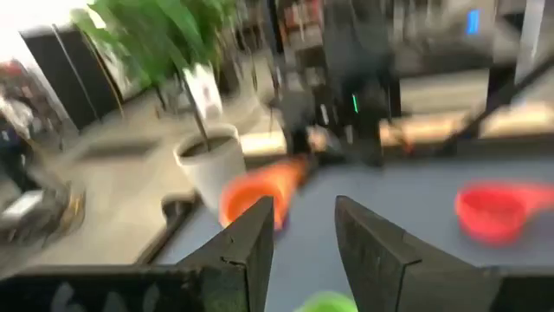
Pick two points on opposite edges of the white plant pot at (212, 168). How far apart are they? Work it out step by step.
Physical size ≈ 11.0 cm
Opposite edges: (192, 183), (241, 150)
Apparent size = √((241 - 192)² + (183 - 150)²) = 59 px
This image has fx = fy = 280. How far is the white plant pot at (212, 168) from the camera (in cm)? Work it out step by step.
Depth = focal length × physical size / apparent size = 280 × 11.0 / 59 = 52.2 cm
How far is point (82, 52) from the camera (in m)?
4.49
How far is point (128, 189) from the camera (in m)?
2.73
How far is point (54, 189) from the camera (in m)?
2.69
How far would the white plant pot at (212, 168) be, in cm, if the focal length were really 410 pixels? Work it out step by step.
Depth = focal length × physical size / apparent size = 410 × 11.0 / 59 = 76.4 cm
